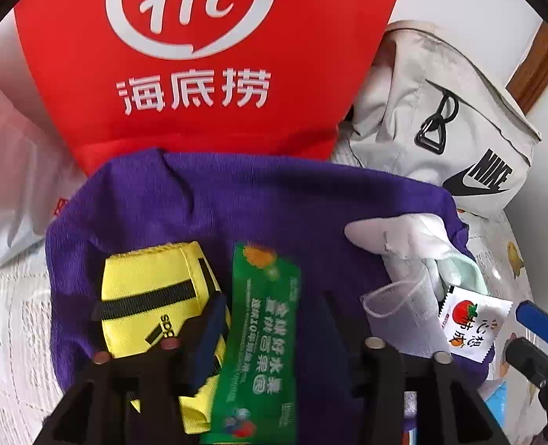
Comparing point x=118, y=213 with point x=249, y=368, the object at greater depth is point x=118, y=213.
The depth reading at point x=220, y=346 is 12 cm.
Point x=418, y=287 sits 13 cm from the camera.
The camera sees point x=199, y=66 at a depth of 11 cm.
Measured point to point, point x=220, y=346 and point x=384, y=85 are 25 cm apart.
